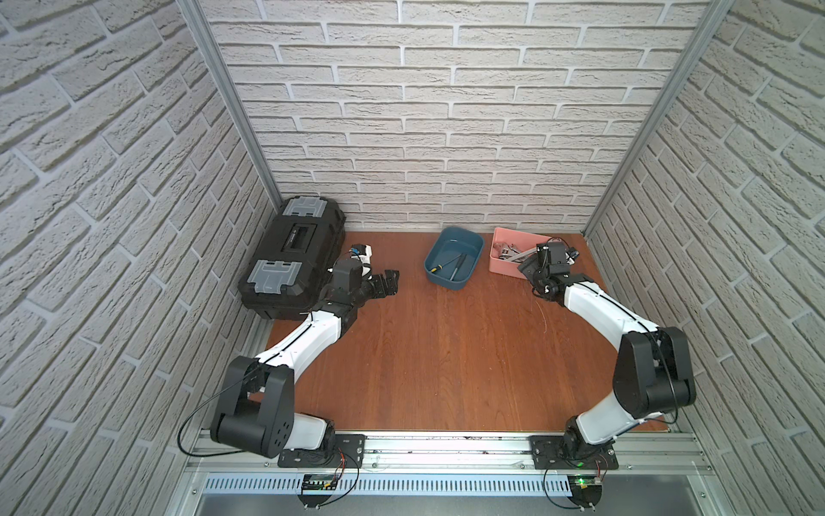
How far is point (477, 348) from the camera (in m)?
0.926
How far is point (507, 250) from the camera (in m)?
1.142
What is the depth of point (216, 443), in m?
0.434
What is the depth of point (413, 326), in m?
0.971
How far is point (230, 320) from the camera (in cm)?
89.0
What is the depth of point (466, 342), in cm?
94.0
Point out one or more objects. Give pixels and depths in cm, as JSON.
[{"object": "black toolbox grey latches", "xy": [286, 276], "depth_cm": 86.6}, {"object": "black tool in teal bin", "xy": [458, 257], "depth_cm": 114.3}, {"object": "black yellow screwdriver", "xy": [437, 267], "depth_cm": 110.5}, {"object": "aluminium base rail", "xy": [428, 456], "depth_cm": 76.5}]
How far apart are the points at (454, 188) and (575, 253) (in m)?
0.487
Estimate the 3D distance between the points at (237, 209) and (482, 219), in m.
0.842
